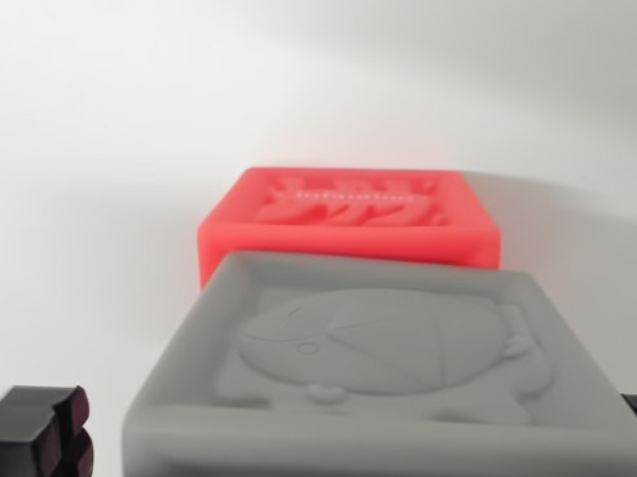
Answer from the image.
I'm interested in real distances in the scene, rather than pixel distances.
distance point x=301, y=137 to point x=600, y=250:
8.1 centimeters
estimated 3D distance, point x=145, y=43 to point x=38, y=383:
9.6 centimeters
point x=38, y=383 distance from viewpoint:
18.4 centimeters
real distance point x=227, y=116 to point x=544, y=388:
10.7 centimeters
